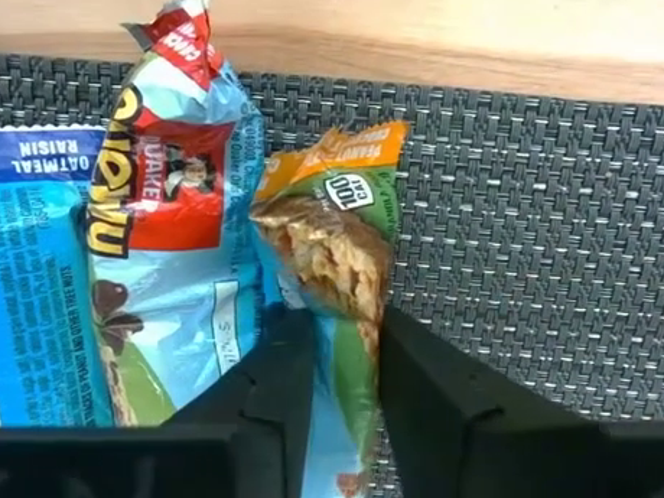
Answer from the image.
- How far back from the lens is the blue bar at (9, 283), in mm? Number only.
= 91
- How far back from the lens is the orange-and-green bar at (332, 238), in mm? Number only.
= 90
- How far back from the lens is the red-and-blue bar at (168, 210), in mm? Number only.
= 94
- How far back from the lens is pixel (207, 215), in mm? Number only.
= 98
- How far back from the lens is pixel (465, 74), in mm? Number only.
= 105
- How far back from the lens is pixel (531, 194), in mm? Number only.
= 112
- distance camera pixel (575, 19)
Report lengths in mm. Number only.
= 102
